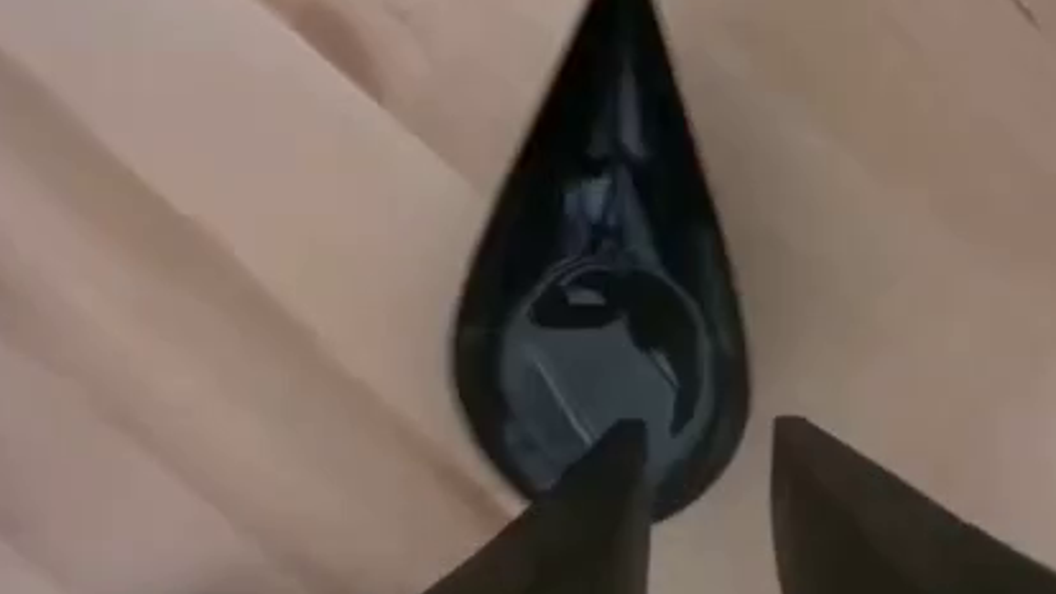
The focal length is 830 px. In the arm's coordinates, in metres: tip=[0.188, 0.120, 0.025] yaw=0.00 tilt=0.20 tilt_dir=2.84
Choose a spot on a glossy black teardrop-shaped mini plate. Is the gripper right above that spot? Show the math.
Glossy black teardrop-shaped mini plate: pixel (600, 284)
Spot straight below the gripper: (731, 382)
Error right in the image ≈ -0.021 m
Error up in the image ≈ 0.016 m
Image right, in the arm's axes = (cos(yaw), sin(yaw)) = (cos(0.00), sin(0.00)) = (1.000, 0.000)
Image up, in the arm's axes = (-sin(yaw), cos(yaw)) = (0.000, 1.000)
Move = error right × image right + error up × image up = -0.021 × (1.000, 0.000) + 0.016 × (0.000, 1.000) = (-0.021, 0.016) m
New position = tip + move = (0.188, 0.120) + (-0.021, 0.016) = (0.167, 0.136) m
Distance to move = √((-0.021)² + 0.016²) = 0.026 m
Lined up (within 0.02 m)? 0.026 ≥ 0.02, so no
